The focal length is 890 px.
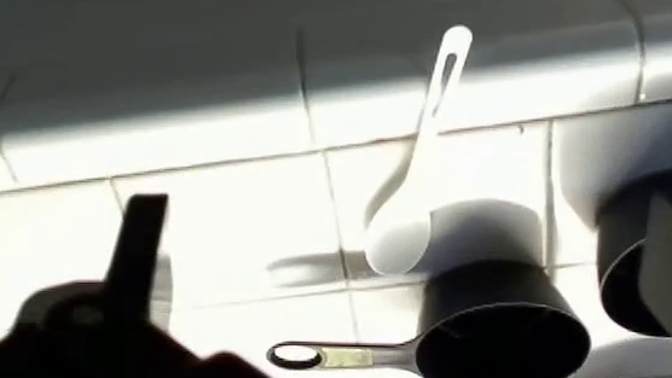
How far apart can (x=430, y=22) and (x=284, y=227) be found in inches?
5.24

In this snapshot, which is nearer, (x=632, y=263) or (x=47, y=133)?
(x=47, y=133)

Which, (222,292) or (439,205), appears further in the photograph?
(222,292)

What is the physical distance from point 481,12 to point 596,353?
0.232 metres

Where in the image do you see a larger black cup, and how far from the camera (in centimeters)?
(621, 237), 45.1 centimeters

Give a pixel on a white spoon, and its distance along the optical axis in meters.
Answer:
[409, 224], 0.480 meters

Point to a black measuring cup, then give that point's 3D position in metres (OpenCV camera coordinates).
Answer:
(488, 291), at (0.079, 0.053, 0.480)

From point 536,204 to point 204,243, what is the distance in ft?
0.580

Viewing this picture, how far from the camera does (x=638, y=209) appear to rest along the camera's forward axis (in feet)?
1.493

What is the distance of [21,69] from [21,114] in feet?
0.168

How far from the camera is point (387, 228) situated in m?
0.481

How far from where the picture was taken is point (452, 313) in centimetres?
47.4

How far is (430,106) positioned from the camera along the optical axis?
0.428 meters

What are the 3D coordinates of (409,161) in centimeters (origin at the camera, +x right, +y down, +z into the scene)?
(3.6, -1.4, 45.2)

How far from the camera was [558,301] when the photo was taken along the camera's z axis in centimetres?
48.6

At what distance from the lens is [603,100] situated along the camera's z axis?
0.433 meters

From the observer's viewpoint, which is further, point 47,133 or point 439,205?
point 439,205

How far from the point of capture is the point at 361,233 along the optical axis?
485 millimetres

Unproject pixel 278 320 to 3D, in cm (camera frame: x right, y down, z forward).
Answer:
(-3.5, 7.7, 53.0)

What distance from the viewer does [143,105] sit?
424 millimetres
